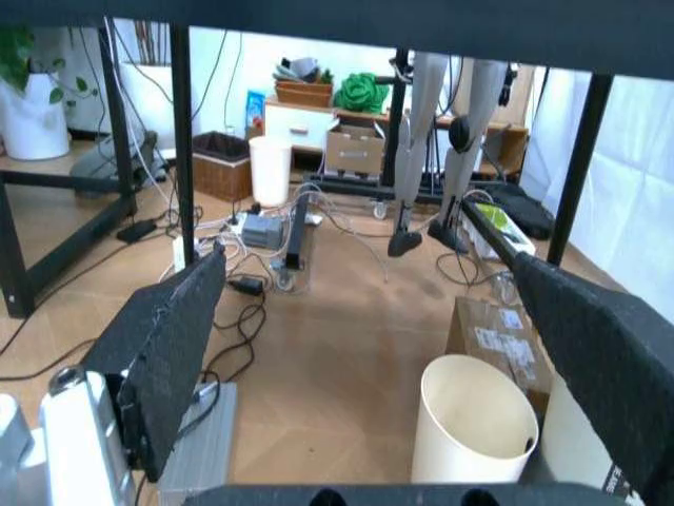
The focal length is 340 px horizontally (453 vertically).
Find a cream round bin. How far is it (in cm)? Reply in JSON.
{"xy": [474, 432], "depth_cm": 79.1}
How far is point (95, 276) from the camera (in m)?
1.349
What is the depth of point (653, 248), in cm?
142.2
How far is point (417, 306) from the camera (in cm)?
141.2
